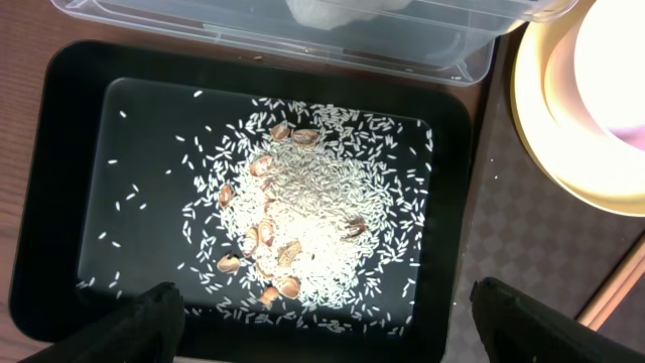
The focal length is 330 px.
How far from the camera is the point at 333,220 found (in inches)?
9.50

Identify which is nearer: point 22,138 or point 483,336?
point 483,336

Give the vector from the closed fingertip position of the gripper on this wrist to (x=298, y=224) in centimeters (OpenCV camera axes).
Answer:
(-1.8, -0.3, 14.5)

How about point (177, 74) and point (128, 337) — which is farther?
point (177, 74)

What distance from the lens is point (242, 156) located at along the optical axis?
241 mm

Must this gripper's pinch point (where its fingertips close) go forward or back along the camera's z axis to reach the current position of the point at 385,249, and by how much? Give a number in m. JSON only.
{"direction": "forward", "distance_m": 0.148}

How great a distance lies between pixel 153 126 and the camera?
240mm

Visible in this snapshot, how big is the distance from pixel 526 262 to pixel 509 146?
9.0 centimetres

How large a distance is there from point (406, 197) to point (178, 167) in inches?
6.69

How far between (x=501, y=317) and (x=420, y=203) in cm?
17.6

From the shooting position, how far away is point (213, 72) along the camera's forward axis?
22.8 cm

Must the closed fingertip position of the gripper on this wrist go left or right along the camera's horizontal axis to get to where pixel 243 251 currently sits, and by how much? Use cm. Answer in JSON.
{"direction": "left", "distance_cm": 5.8}

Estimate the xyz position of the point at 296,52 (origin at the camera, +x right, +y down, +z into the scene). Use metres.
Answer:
(-0.021, -0.096, 0.242)

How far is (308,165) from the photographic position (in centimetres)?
24.2

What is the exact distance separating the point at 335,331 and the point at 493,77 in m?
0.227

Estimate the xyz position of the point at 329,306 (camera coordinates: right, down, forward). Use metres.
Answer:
(0.003, 0.091, 0.241)

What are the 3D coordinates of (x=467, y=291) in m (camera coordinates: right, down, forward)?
(0.107, 0.083, 0.246)

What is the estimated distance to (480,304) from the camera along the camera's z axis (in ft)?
0.281

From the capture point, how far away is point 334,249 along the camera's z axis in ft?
0.791

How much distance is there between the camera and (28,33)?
0.795 ft

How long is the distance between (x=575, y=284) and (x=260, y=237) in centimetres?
24.4

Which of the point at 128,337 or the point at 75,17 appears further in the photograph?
the point at 75,17

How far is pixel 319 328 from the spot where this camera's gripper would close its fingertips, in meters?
0.163

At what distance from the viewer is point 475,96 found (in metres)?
0.250

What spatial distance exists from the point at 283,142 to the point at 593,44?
25.2cm
